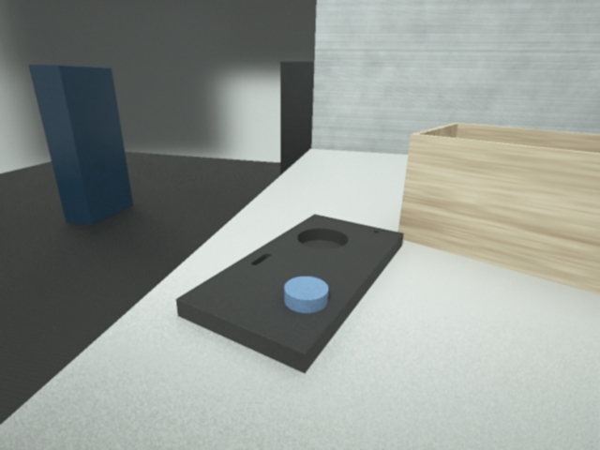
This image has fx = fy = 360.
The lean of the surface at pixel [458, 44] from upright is 0 deg.
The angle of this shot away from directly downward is 68 deg.
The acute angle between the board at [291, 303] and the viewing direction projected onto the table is 30 deg.
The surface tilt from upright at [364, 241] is 90 deg.
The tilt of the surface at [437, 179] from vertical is 0 deg.
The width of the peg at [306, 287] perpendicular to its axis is 1.0 in.
